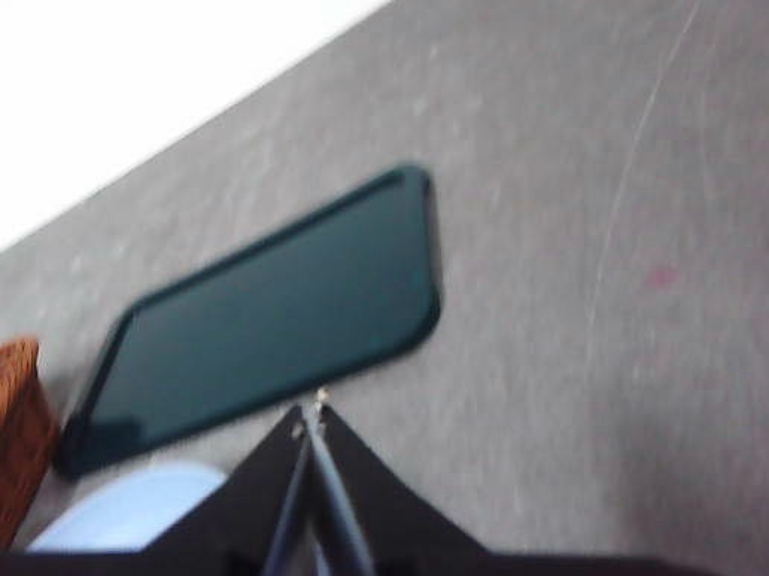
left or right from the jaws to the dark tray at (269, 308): left
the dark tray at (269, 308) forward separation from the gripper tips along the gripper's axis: 27.1 centimetres
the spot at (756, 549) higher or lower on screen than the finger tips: lower
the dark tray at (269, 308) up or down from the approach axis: down
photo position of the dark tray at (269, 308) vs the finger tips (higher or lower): higher
